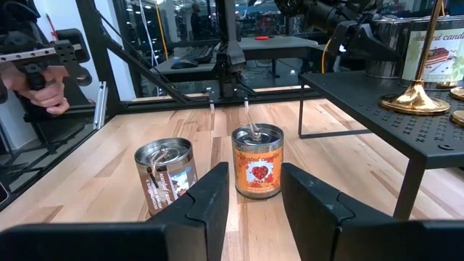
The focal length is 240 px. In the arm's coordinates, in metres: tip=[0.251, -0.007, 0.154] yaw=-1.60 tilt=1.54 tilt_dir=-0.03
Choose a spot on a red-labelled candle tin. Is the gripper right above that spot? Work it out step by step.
Red-labelled candle tin: pixel (258, 161)
Spot straight below the gripper: below the image
Error right in the image ≈ 0.016 m
Error up in the image ≈ 0.192 m
Image right, in the arm's axes = (cos(yaw), sin(yaw)) = (cos(-1.60), sin(-1.60)) = (-0.029, -1.000)
Image up, in the arm's axes = (-sin(yaw), cos(yaw)) = (1.000, -0.029)
Move = error right × image right + error up × image up = 0.016 × (-0.029, -1.000) + 0.192 × (1.000, -0.029) = (0.192, -0.022) m
Goal = tip + move = (0.251, -0.007) + (0.192, -0.022) = (0.443, -0.029) m
Length of the move = √(0.192² + (-0.022)²) = 0.193 m
Lined up (within 0.02 m)? 0.193 ≥ 0.02, so no
